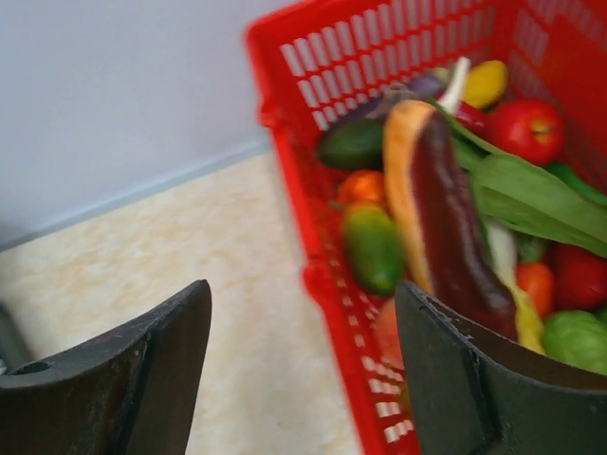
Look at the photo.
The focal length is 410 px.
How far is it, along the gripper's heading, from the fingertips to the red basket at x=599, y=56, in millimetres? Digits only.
274
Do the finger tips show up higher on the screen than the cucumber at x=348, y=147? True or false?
false
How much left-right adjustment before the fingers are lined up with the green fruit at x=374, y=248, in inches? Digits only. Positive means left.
-2.2
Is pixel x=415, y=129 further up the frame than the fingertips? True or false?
true
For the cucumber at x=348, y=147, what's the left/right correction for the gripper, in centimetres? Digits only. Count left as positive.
-4.3
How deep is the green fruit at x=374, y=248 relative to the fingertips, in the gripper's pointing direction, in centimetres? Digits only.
13.9
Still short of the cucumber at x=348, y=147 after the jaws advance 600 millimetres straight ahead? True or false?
false
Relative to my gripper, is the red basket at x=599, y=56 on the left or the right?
right
